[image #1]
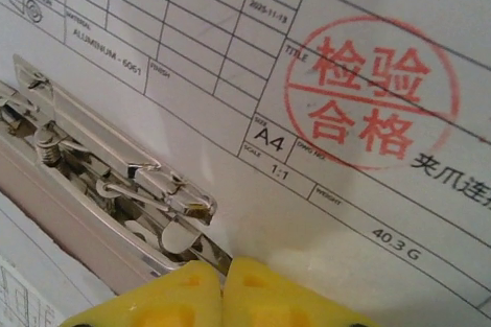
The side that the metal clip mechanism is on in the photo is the left.
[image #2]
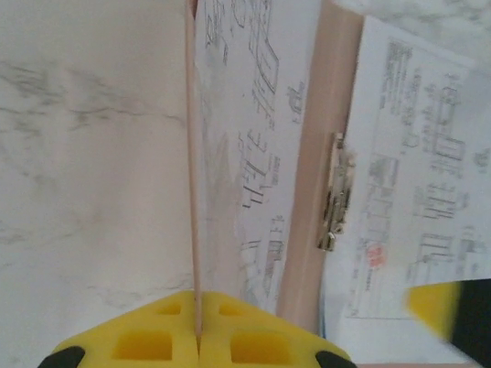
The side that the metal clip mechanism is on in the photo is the right.
